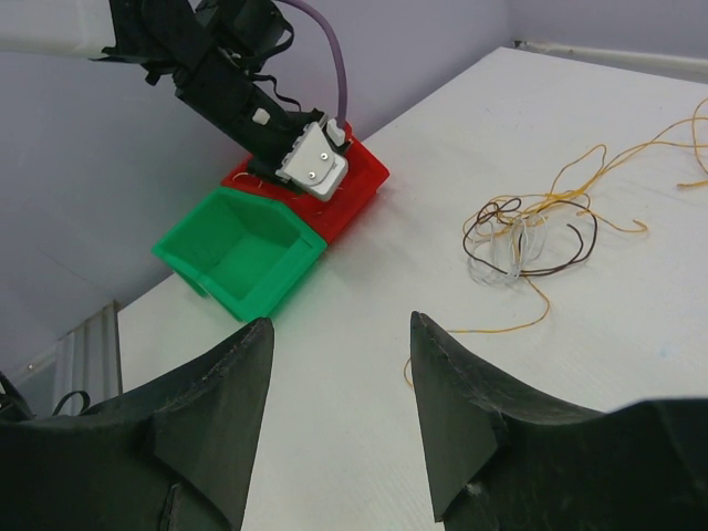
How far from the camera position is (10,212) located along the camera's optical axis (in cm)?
51.6

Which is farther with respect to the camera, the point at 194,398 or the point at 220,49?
the point at 220,49

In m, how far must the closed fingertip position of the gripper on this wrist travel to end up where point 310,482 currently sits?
0.240

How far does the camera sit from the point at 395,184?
54.9 cm

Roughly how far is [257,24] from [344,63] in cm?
25.5

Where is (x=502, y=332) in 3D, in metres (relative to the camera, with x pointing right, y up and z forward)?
(0.119, -0.052, 0.355)

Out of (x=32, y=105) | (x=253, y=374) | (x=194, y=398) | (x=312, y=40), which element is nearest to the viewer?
(x=194, y=398)

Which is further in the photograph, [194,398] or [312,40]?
[312,40]

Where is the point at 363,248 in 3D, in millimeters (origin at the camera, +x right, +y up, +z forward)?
(8, 23, 493)

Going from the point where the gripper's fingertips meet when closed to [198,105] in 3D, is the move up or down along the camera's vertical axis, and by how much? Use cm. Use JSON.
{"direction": "up", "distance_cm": 15.7}

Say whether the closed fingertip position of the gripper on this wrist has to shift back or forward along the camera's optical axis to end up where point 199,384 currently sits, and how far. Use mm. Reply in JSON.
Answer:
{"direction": "back", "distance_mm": 62}

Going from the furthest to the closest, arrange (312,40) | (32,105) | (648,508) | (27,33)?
(312,40) > (32,105) > (27,33) > (648,508)

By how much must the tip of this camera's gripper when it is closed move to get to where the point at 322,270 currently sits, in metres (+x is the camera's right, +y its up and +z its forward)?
(-0.033, 0.017, 0.347)

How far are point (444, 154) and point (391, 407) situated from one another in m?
0.334

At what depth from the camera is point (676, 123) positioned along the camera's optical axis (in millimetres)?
425

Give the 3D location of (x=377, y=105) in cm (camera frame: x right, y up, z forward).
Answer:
(3.3, 24.7, 66.0)

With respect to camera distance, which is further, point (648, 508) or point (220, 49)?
point (220, 49)

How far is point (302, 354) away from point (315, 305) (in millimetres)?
59

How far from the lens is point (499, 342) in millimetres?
351

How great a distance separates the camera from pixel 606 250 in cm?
36.6

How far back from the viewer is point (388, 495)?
0.308 m

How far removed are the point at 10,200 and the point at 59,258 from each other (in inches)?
3.52

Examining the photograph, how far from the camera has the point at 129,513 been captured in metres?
0.060

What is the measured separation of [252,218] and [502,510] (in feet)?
1.694

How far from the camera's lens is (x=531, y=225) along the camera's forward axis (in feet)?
1.370

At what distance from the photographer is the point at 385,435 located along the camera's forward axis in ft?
1.109

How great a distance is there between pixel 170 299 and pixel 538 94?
0.549m
